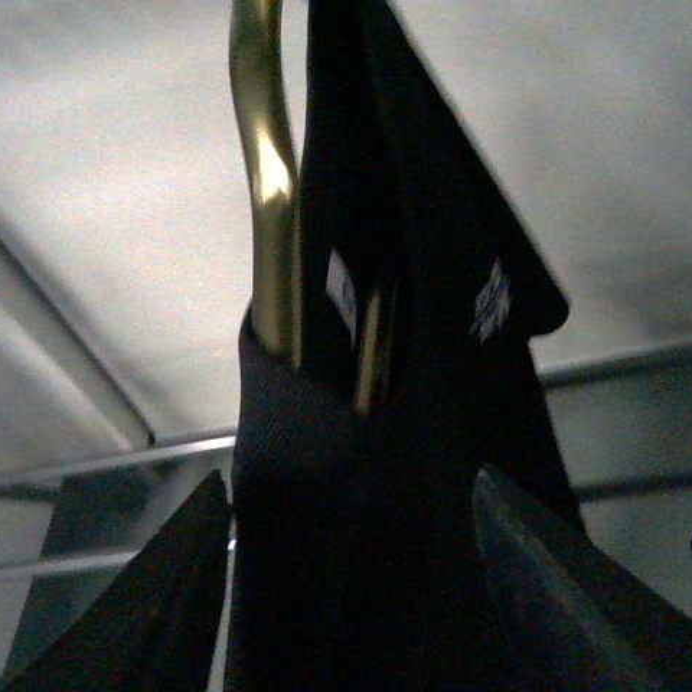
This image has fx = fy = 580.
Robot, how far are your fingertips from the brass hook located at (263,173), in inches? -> Estimated at 2.2 inches.
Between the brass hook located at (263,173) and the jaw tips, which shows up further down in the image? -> The jaw tips are further down in the image.
